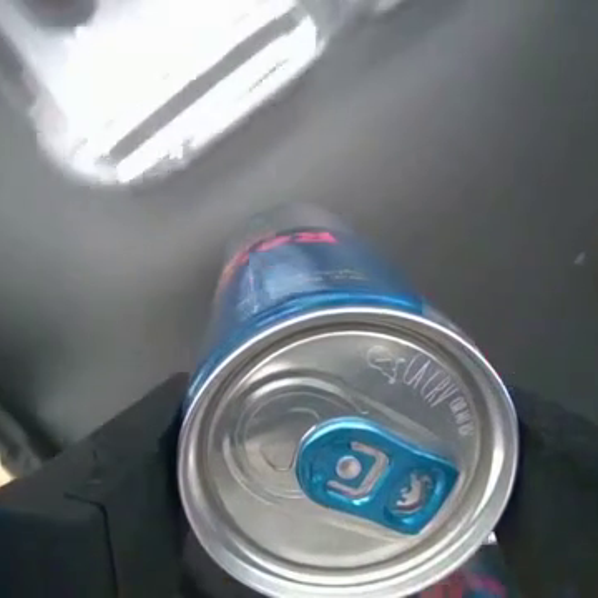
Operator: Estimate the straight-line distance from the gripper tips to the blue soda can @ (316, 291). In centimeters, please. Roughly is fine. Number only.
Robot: 3
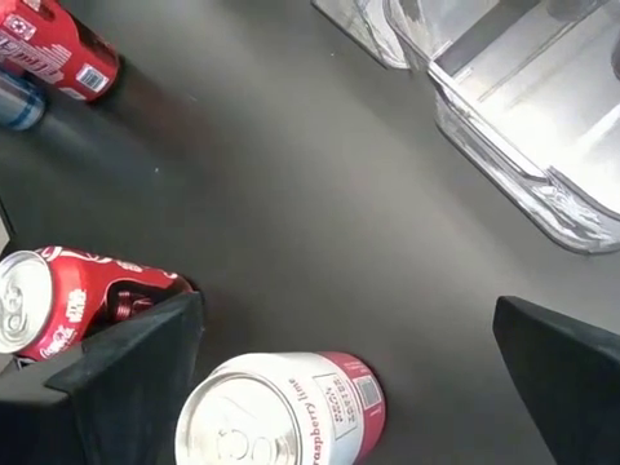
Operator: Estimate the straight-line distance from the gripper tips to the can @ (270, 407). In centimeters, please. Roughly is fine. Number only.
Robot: 7
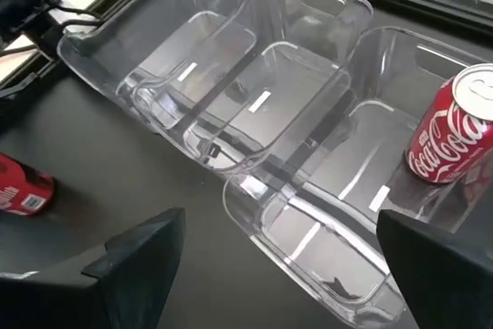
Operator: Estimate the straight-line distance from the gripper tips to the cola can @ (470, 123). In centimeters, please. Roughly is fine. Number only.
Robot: 21
